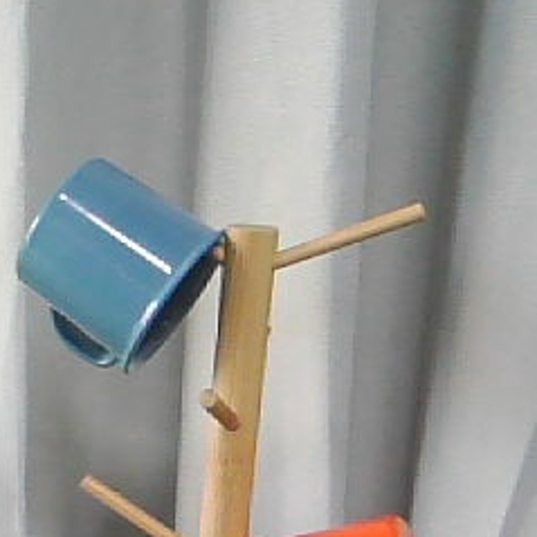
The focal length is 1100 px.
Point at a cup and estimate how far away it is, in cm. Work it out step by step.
Location: (120, 264)
Endpoints: (34, 221), (183, 313)
Size in the image = √((183 − 34)² + (313 − 221)²) = 175 px
True size ≈ 7.5 cm
Distance = focal length × true size / size in the image = 1100 × 7.5 / 175 = 47.1 cm
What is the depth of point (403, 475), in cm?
62.7
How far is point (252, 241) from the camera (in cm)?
47.2
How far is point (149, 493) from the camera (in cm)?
70.8
